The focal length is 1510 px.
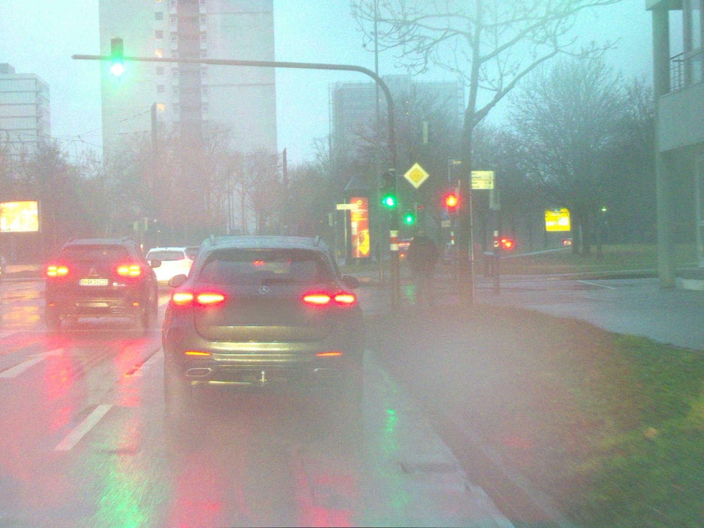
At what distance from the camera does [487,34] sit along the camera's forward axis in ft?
72.4

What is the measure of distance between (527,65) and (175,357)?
11920 mm

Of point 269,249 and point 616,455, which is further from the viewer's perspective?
point 269,249

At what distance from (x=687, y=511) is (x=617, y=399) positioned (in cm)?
448

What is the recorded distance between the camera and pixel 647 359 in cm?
1479

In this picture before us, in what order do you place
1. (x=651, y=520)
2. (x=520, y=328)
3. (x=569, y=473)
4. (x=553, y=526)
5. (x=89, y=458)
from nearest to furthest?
(x=651, y=520) → (x=553, y=526) → (x=569, y=473) → (x=89, y=458) → (x=520, y=328)

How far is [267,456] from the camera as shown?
1303 cm

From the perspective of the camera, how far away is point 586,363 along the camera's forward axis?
14.9 meters

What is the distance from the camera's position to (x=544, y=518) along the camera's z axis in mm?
8049

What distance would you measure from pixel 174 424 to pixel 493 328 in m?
8.91

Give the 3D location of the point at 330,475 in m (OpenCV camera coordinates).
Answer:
(-0.18, 1.81, 12.98)

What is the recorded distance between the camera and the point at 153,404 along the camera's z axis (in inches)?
508

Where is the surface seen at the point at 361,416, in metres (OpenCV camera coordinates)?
(0.08, 1.30, 13.04)

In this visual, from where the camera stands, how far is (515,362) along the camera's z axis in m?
15.8

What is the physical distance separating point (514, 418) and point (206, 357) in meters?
2.79

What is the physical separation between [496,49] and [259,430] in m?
11.0

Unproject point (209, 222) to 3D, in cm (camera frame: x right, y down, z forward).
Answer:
(-124, -35, 1308)

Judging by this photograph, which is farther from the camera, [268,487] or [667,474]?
[268,487]

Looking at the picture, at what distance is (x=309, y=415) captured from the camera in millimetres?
13043

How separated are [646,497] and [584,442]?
229 cm

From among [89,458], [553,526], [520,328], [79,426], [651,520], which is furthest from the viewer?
[520,328]

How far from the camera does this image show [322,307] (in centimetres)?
1310
